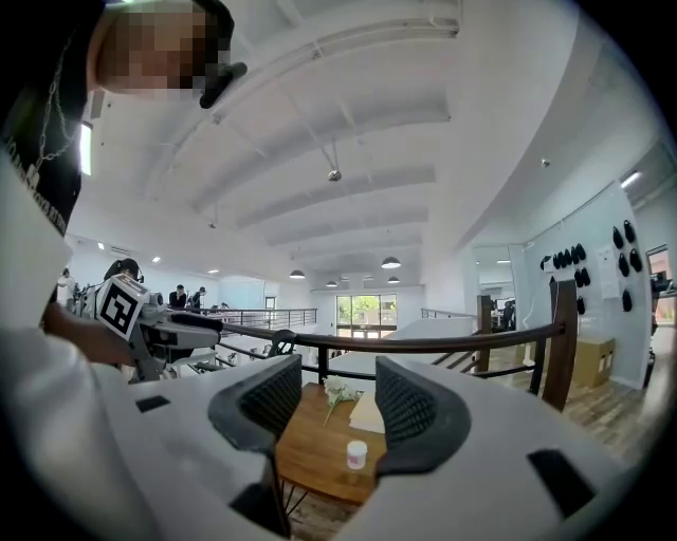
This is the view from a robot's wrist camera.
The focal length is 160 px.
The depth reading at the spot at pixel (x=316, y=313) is 5.98 meters.
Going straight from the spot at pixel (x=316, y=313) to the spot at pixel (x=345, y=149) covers 5.23 meters.
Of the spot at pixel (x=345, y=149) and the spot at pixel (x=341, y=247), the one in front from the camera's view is the spot at pixel (x=345, y=149).
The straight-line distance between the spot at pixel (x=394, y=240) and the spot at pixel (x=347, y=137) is 3.85 meters.
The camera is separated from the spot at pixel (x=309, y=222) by 4.48 meters.
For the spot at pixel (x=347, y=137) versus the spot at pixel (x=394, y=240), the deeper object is the spot at pixel (x=394, y=240).
